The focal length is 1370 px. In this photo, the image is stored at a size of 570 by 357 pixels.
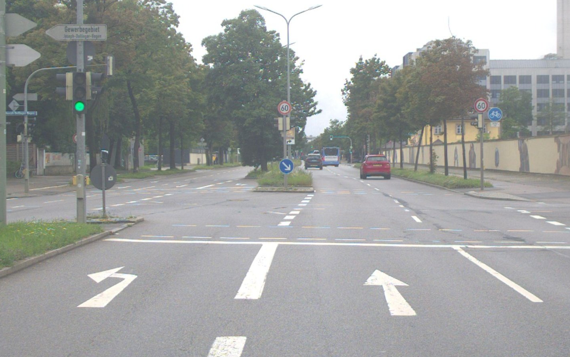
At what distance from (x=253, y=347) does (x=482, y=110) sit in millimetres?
60605

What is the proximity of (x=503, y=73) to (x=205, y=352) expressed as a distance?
53.5 meters

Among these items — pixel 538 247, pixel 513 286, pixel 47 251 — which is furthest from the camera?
pixel 538 247

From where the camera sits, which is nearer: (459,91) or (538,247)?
(538,247)

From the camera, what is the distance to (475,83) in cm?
6353

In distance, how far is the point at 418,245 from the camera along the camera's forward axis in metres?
23.1

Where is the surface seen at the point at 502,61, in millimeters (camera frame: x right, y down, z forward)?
(10029, -5360, 63397)

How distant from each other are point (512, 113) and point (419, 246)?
36075 mm

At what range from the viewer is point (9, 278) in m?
15.9

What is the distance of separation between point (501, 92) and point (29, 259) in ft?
159

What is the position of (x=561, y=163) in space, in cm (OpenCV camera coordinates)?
(1514, -83, 7505)

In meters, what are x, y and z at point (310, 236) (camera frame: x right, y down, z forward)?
(0.47, 1.06, 25.05)

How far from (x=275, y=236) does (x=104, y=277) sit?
8650 millimetres

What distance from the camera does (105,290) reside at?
14948mm

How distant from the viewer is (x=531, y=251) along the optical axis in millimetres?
21773

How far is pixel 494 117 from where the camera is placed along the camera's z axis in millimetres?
57690

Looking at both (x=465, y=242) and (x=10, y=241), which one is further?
(x=465, y=242)

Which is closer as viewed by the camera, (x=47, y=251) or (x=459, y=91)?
(x=47, y=251)

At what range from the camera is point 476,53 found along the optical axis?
6276 cm

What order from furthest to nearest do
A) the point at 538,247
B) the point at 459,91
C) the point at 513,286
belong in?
the point at 459,91, the point at 538,247, the point at 513,286

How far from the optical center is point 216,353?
10.4 m

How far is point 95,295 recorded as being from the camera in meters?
14.4

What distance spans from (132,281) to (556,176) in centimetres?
6233
